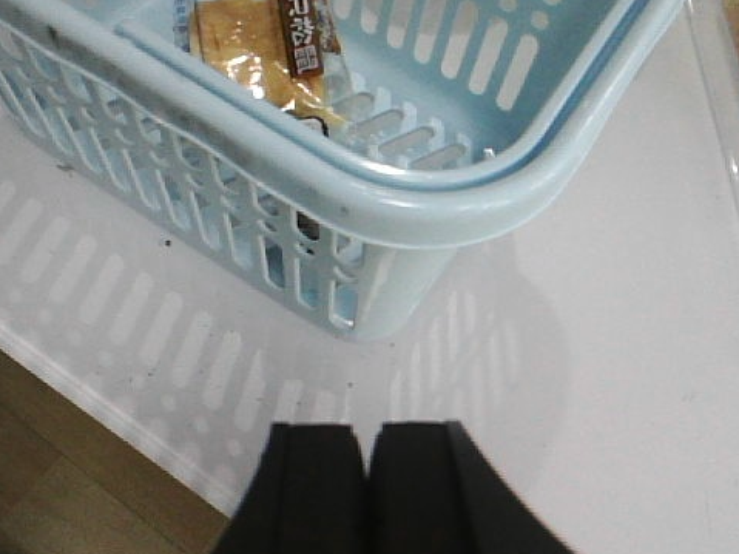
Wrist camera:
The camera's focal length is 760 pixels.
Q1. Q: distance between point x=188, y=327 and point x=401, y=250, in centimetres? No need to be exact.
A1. 16

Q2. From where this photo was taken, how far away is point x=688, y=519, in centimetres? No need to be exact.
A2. 38

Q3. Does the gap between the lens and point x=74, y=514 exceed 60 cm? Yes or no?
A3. Yes.

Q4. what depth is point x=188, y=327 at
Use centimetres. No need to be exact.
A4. 39

